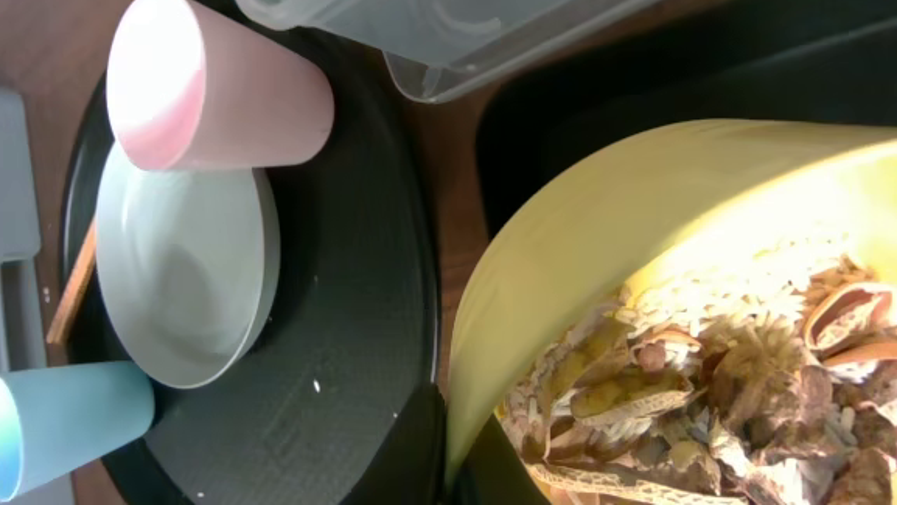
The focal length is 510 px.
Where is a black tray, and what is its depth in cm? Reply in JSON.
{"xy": [255, 440], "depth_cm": 31.2}
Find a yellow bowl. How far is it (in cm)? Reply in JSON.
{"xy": [680, 199], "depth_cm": 6.9}
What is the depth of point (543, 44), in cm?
20.8
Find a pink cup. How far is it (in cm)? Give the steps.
Position in the image: (218, 100)
Opposite edges: (180, 168), (248, 30)
Span in pixels = √((248 - 180)² + (168 - 30)²) = 154 px
Real span ≈ 6.7 cm
Depth = focal length × real span / span in pixels = 510 × 6.7 / 154 = 22.2 cm
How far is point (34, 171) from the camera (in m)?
0.480
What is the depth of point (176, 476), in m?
0.359
